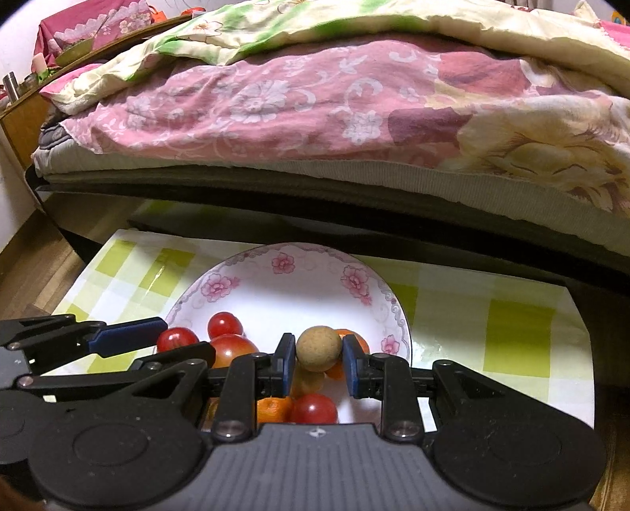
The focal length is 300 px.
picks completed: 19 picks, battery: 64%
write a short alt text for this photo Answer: a black gripper reaches over a flowered plate of small tomatoes and other round fruit, beside a bed with floral bedding.
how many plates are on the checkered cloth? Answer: there is one plate on the cloth.
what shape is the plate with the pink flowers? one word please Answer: round
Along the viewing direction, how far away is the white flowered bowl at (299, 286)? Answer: 0.230 m.
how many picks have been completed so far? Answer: 19 picks
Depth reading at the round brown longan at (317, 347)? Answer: 0.130 m.
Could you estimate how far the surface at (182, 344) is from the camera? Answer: 0.163 m.
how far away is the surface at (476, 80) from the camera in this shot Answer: 0.130 m.
